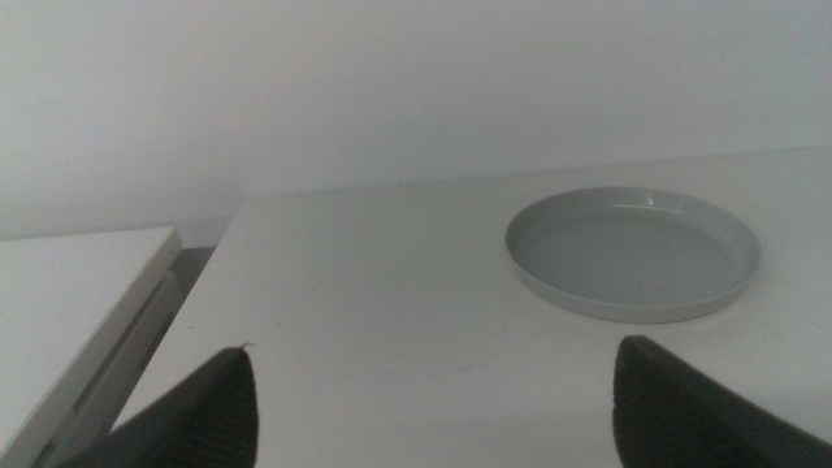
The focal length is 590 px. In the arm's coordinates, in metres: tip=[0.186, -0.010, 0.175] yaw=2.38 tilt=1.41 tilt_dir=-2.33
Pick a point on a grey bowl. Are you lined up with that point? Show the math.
Grey bowl: at (635, 254)
Going straight down, the gripper lands: below the picture
Offset right in the picture ≈ 0.169 m
Offset up in the picture ≈ 0.321 m
Picture right, in the arm's axes = (cos(yaw), sin(yaw)) = (cos(2.38), sin(2.38)) = (-0.724, 0.690)
Picture up, in the arm's axes = (-sin(yaw), cos(yaw)) = (-0.690, -0.724)
Move = offset right * picture right + offset up * picture up = 0.169 * (-0.724, 0.690) + 0.321 * (-0.690, -0.724) = (-0.344, -0.116) m
New position = tip + move = (0.186, -0.010) + (-0.344, -0.116) = (-0.158, -0.126) m
Distance to move = sqrt((-0.344)^2 + (-0.116)^2) = 0.363 m
Lined up (within 0.02 m)? 0.363 >= 0.02, so no
